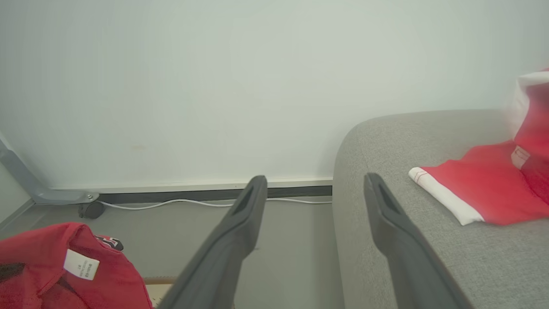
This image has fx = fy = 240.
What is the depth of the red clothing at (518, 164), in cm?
22.9
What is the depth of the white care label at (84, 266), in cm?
21.8
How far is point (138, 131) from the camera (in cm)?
68.3
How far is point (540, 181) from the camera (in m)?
0.23
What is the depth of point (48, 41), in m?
0.54
